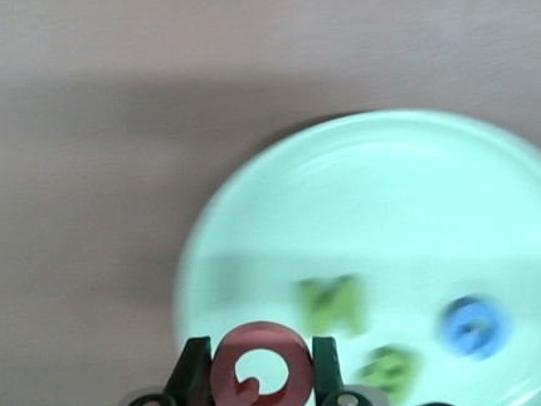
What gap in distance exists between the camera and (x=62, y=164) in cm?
25.1

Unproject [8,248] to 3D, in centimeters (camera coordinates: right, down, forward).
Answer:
(-14.0, 2.4, 26.6)

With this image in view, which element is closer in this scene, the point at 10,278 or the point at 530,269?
the point at 530,269

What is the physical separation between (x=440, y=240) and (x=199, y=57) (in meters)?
0.145

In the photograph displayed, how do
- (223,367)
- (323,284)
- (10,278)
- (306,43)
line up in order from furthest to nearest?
(10,278), (323,284), (306,43), (223,367)

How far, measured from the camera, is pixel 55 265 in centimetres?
26.6

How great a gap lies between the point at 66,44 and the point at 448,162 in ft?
0.623

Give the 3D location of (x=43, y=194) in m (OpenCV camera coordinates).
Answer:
(-0.117, -0.005, 0.256)

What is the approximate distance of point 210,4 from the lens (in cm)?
22.2

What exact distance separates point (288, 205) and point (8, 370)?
191mm

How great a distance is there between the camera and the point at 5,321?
0.278 meters

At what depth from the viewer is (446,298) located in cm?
23.8

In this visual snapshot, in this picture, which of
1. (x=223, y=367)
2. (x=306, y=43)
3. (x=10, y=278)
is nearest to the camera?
(x=223, y=367)

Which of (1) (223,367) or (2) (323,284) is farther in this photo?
(2) (323,284)

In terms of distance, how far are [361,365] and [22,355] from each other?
0.623 feet

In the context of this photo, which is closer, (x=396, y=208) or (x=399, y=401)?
(x=396, y=208)

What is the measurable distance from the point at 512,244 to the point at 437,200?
0.138ft

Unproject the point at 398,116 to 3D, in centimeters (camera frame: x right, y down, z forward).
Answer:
(5.5, -3.8, 20.8)

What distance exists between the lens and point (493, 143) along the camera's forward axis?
20.9cm

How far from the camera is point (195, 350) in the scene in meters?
0.150

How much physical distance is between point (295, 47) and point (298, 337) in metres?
0.133

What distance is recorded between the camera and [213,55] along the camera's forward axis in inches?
8.96

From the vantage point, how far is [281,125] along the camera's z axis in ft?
0.760
